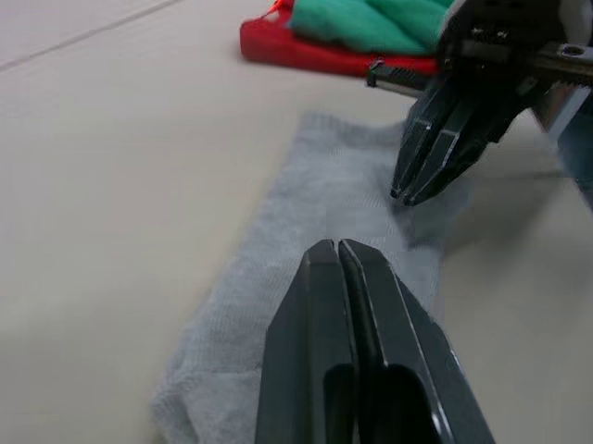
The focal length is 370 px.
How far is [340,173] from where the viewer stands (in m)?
0.17

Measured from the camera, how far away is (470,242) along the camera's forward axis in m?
0.16

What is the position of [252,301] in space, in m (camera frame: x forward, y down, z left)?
(0.107, 0.024, 0.013)

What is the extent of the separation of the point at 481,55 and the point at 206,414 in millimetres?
178

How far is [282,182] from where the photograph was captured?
0.17 m

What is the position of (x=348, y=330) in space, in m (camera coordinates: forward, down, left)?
(0.061, 0.019, -0.009)

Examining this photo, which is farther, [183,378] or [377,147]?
[377,147]

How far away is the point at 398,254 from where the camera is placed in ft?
0.43

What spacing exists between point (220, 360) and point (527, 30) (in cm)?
17.9

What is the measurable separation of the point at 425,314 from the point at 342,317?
16mm

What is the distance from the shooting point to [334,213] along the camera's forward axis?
147mm

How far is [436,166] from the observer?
0.15 m

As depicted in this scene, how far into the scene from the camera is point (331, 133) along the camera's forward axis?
213mm

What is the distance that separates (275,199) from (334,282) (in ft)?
0.29

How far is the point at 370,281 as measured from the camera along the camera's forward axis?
0.07 meters

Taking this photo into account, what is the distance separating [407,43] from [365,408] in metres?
0.34

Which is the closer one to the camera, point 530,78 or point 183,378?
point 183,378

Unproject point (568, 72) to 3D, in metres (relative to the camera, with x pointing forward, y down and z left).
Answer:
(0.149, -0.062, -0.114)

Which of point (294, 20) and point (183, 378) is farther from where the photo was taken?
point (294, 20)

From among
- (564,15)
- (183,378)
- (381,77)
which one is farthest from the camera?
(381,77)

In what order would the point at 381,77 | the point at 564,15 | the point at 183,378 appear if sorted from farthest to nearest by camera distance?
the point at 381,77 → the point at 564,15 → the point at 183,378

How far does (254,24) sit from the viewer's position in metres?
0.33

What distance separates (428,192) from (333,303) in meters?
0.10
